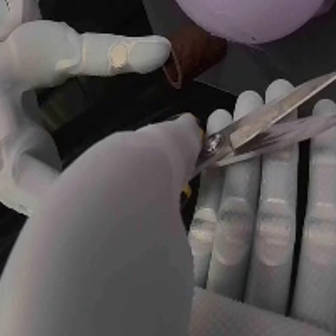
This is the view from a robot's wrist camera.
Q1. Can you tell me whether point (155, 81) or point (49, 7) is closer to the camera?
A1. Point (49, 7).

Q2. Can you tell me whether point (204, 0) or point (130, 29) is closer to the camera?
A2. Point (204, 0).

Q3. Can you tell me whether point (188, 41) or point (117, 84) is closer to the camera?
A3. Point (188, 41).

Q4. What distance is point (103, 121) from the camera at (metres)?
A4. 1.288 m.

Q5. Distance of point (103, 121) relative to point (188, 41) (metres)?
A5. 0.999 m.

